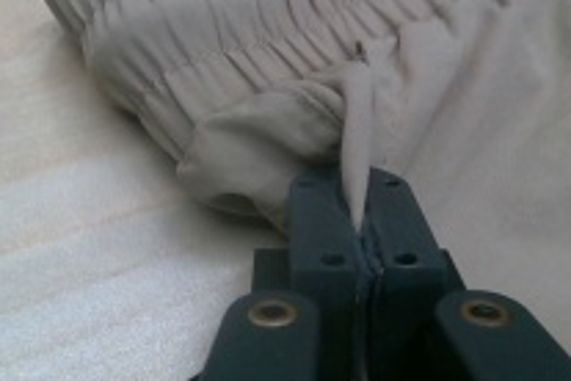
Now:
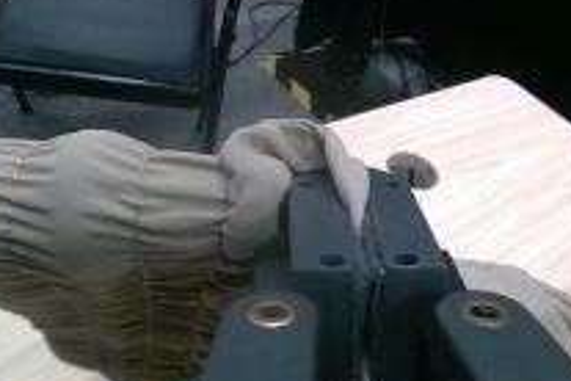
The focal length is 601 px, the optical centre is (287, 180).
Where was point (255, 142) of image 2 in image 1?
moved
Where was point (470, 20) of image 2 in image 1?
out of view
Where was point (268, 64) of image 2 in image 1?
out of view
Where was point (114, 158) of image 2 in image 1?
moved
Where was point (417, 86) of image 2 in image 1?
out of view
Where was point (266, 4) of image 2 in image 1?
out of view
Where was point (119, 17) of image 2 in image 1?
out of view
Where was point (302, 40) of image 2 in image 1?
out of view
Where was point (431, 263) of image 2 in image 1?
on the gripper
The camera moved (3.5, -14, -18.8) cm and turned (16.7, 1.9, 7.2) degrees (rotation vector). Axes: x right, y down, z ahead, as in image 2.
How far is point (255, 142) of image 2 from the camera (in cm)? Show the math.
In image 1: it moved, so can't triangulate
Depth ≈ 11.4 cm
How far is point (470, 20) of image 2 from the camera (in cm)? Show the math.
In image 1: out of view, so can't triangulate
Depth ≈ 159.3 cm
